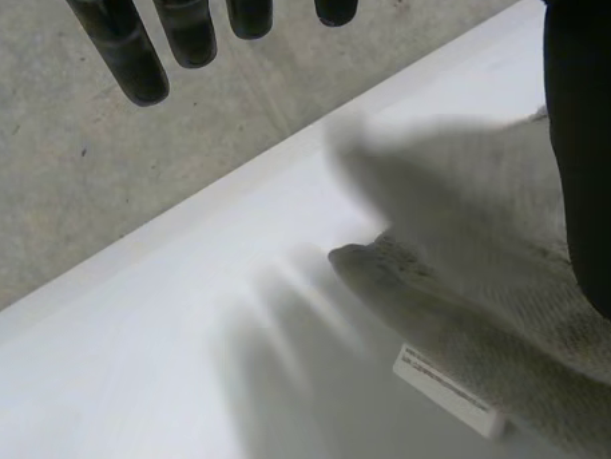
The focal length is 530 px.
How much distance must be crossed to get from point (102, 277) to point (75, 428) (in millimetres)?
206

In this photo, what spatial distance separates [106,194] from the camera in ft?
1.988

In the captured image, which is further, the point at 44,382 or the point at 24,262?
the point at 24,262

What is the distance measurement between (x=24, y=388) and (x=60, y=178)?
244 mm

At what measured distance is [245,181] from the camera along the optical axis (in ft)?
1.959

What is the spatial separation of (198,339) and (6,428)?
0.148 metres

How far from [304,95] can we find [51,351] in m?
0.392

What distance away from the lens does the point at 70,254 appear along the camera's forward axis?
607mm

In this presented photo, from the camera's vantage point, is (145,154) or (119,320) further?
(145,154)

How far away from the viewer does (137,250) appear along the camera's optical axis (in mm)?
567

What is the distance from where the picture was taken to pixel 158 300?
1.522 feet

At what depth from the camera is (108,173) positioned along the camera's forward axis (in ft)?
1.978

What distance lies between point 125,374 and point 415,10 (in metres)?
0.557

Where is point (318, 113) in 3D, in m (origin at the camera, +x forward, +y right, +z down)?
(0.662, 0.018, -0.147)

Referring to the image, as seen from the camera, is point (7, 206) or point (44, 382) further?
point (7, 206)

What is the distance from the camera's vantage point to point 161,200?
0.624 metres

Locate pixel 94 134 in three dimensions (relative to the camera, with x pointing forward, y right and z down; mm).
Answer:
(591, -228, -104)

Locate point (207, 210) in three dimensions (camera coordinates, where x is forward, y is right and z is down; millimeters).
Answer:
(573, -103, -20)

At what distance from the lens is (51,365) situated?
44.5cm

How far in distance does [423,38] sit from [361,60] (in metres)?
0.096

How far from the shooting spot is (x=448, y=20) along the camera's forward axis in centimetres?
69.5
